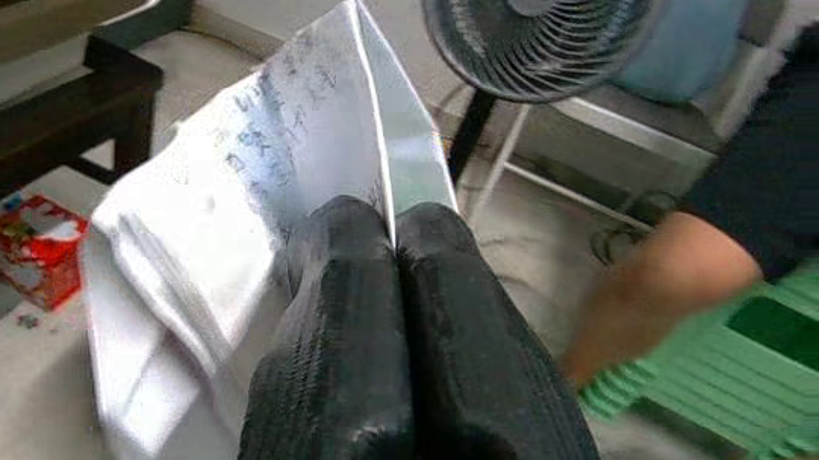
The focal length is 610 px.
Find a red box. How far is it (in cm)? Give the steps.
Pixel: (34, 239)
Opposite edges: (11, 283), (68, 210)
Span in the image = sqrt((68 - 11)**2 + (283 - 210)**2) = 93 px
Physical span ~ 14.5 cm
Depth = focal length * physical span / span in the image = 610 * 14.5 / 93 = 95.1 cm
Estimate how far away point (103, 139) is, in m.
0.792
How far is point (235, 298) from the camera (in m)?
0.114
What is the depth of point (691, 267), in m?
0.775
